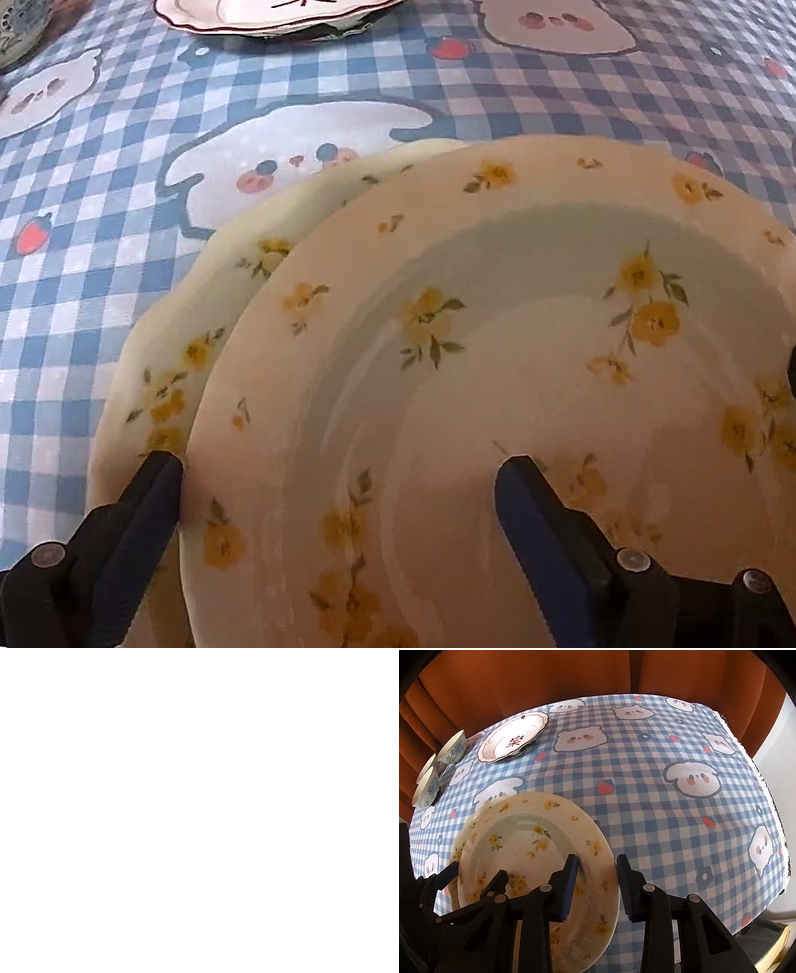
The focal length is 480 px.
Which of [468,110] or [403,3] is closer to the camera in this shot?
[468,110]

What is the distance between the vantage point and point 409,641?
4.13 inches

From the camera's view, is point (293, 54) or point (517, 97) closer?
point (517, 97)

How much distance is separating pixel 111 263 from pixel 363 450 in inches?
5.34

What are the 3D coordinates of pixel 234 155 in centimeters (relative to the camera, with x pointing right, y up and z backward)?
(-7.0, 7.4, -19.3)

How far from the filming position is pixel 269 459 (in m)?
0.097

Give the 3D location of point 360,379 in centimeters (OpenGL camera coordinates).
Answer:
(-0.9, -1.3, -11.3)

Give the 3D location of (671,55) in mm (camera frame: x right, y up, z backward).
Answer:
(174, 162, -230)

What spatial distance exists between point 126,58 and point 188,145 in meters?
0.119

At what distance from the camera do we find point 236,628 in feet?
0.268

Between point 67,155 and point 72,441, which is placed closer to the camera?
point 72,441

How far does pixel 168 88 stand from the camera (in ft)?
0.714

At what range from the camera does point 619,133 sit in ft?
0.637

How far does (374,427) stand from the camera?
4.58 inches

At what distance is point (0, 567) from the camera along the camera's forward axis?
0.396ft

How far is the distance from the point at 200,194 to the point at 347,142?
0.066 metres

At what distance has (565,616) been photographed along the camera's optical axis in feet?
0.230

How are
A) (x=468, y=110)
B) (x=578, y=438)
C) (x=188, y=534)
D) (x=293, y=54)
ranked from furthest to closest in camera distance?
(x=293, y=54) → (x=468, y=110) → (x=578, y=438) → (x=188, y=534)

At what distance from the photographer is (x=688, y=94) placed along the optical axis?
21.5 centimetres

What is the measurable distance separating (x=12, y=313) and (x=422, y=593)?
201 millimetres

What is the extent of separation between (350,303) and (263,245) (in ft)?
0.133

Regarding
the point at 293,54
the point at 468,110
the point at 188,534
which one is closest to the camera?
the point at 188,534

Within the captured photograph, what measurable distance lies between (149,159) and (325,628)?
205 mm
